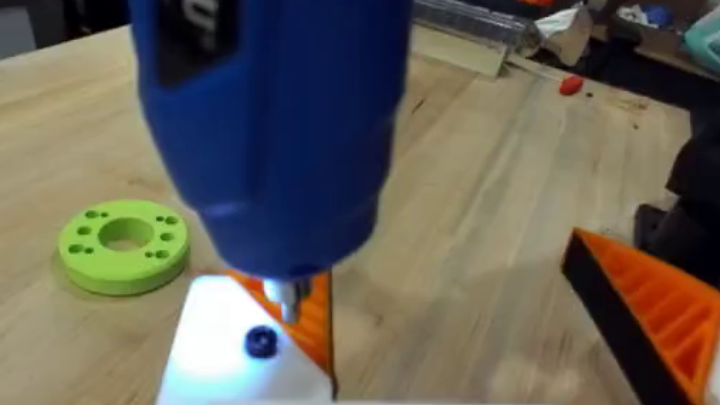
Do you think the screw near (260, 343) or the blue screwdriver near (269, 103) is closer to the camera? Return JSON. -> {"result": "blue screwdriver"}
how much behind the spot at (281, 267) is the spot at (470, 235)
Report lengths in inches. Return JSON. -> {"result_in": 14.3}
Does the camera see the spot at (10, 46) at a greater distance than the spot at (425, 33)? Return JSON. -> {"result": true}
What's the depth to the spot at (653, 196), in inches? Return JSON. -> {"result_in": 24.1}
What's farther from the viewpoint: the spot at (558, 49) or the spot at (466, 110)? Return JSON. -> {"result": "spot at (558, 49)"}
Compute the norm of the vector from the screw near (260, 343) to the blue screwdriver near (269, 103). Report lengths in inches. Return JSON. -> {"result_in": 2.5}
